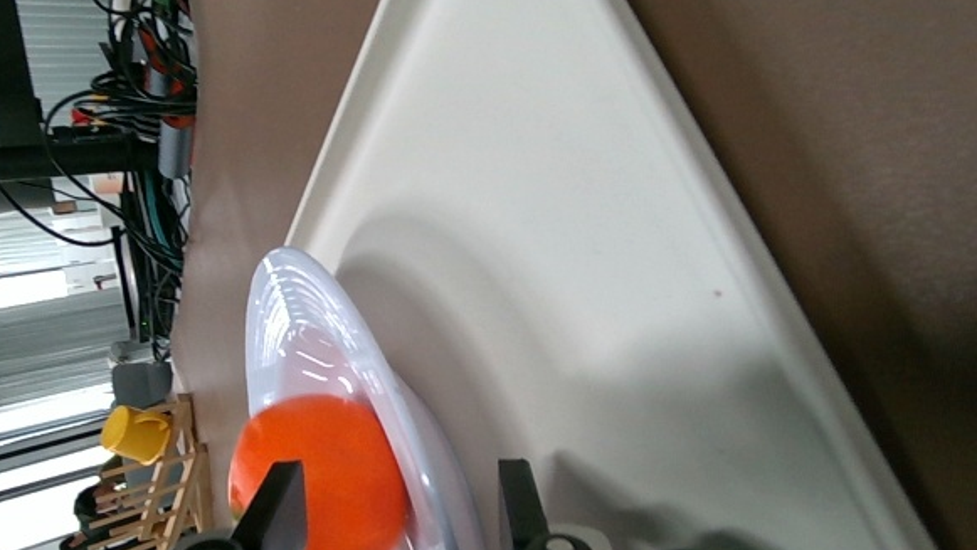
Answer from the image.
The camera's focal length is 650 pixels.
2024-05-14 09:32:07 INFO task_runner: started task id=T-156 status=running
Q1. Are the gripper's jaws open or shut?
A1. Open

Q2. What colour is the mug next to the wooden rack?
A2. Yellow

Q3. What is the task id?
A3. T-156

Q4. To get the tool pointing straight at the orange seen at (322, 495), which way do I go and by how much? (Unit: centimeters) Number only. Use signs: + is right and down.
A4. (-2.5, 1.7)

Q5. If we only count the gripper's forward direction, how far is the plate seen at (296, 352) from the fingertips? (Unit: centimeters) Number only.
A5. 10.3

Q6. Work out how much the end effector should move sideways and vertically to point at the plate seen at (296, 352). (Unit: centimeters) Number only. Positive means right and down.
A6. (-4.8, -0.8)

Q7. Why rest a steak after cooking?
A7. To keep its juices in

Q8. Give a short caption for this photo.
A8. Gripper above a tabletop tray

